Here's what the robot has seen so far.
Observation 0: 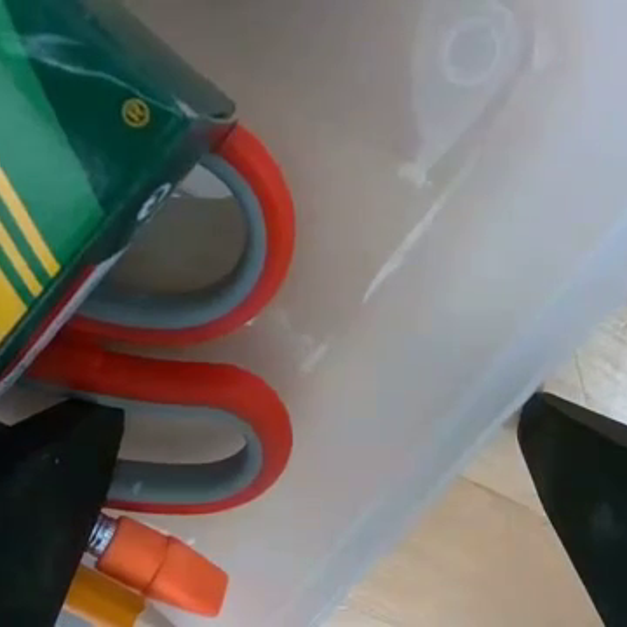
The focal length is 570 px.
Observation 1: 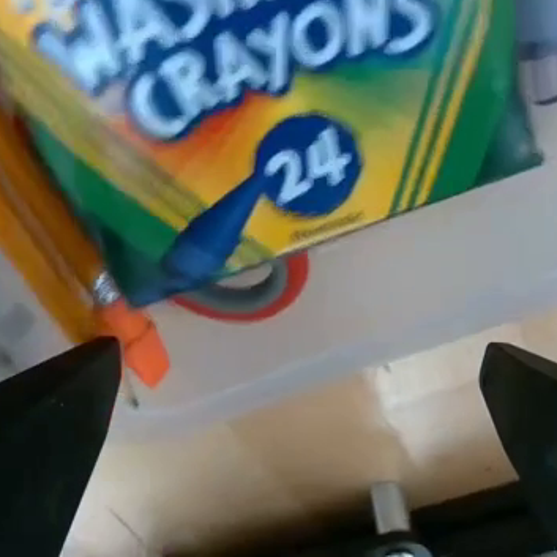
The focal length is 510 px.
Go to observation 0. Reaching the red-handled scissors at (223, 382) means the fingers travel 18mm left, 10mm up and 6mm back.
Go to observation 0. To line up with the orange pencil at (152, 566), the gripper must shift left.
